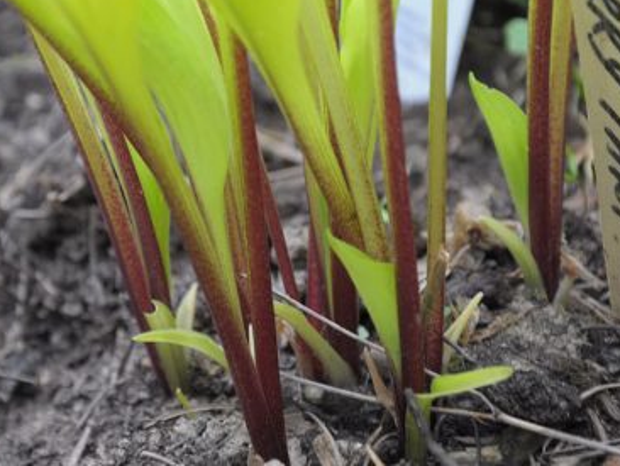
Longest side of the green leaf at x=507, y=141 — how long? Tell me briefly.
close to 3.8 centimetres
please estimate depth for the red-purple stem at x=258, y=248
Tell me briefly.
About 32.9 centimetres from the camera.
The small stick at x=327, y=322 to the red-purple stem at x=258, y=248, how far? Tell me briefly.
Approximately 3.0 centimetres.
